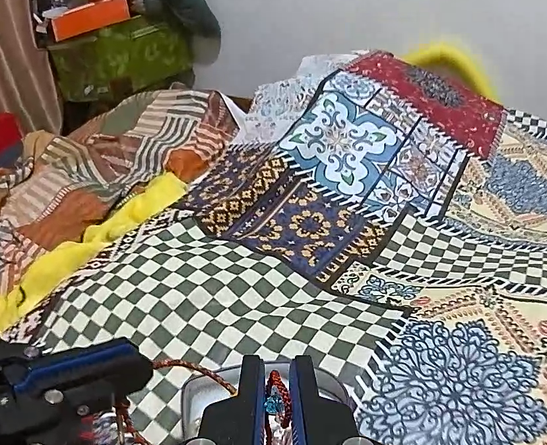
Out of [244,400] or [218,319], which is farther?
[218,319]

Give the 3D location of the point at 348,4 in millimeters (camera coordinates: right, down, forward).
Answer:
(249, -740, 1225)

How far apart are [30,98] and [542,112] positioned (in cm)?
194.2

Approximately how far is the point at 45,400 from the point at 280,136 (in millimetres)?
427

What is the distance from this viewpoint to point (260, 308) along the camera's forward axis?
0.319 meters

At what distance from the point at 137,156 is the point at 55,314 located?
647 mm

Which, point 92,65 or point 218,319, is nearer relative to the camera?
point 218,319

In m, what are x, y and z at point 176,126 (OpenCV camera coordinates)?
(-0.233, -0.236, 0.955)

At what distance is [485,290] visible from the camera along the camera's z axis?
11.74 inches

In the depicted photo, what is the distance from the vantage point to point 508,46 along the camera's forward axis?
101.5 centimetres

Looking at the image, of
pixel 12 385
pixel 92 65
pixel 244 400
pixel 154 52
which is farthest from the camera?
pixel 154 52

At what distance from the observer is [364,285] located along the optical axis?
0.352 meters

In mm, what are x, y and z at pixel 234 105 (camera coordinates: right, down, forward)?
(-89, -271, 918)

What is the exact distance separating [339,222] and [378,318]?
15.0 cm

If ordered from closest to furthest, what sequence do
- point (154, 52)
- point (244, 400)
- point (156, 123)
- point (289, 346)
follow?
point (244, 400)
point (289, 346)
point (156, 123)
point (154, 52)

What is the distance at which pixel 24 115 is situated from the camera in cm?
150.5

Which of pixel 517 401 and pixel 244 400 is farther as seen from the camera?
pixel 517 401

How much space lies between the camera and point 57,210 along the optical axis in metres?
0.705

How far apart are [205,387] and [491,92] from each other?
50.53 inches

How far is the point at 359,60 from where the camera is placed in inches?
23.78

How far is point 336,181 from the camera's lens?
18.09 inches

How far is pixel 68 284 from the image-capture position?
352 mm

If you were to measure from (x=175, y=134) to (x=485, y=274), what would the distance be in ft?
2.586
